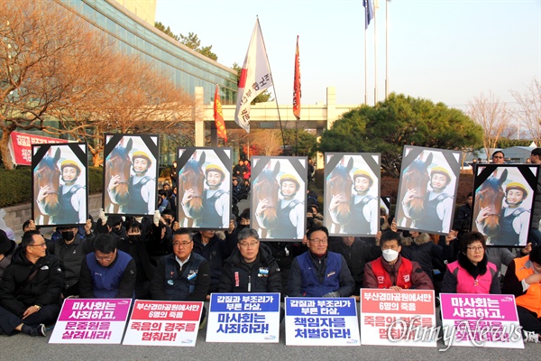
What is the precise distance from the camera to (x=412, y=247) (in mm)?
6789

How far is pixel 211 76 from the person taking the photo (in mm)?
52062

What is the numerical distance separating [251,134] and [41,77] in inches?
1270

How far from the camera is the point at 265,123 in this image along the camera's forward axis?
125 feet

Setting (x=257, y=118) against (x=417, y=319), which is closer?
(x=417, y=319)

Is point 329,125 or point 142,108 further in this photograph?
point 329,125

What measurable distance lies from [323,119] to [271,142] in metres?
22.1

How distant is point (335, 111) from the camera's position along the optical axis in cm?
3434

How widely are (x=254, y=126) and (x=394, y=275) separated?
116 feet

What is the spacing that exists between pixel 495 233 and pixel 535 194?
2.38ft

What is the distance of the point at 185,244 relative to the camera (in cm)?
566

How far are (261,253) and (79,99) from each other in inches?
569

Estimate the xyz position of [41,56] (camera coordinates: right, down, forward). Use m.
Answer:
(-7.12, -3.86, 15.57)

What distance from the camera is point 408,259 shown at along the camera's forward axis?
6199 millimetres

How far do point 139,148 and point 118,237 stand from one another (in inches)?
50.9

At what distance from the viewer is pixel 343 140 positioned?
19125 mm

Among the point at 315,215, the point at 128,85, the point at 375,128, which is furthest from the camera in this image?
the point at 128,85

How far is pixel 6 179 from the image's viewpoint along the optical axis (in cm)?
1391

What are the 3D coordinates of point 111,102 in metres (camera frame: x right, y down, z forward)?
(-6.96, -3.41, 21.84)

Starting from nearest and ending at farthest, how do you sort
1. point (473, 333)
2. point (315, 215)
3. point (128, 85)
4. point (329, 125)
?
point (473, 333) → point (315, 215) → point (128, 85) → point (329, 125)

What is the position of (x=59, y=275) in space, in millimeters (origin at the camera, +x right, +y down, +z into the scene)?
(-2491, 1126, 5914)

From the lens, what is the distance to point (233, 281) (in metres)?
5.73

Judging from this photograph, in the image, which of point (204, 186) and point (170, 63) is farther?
point (170, 63)
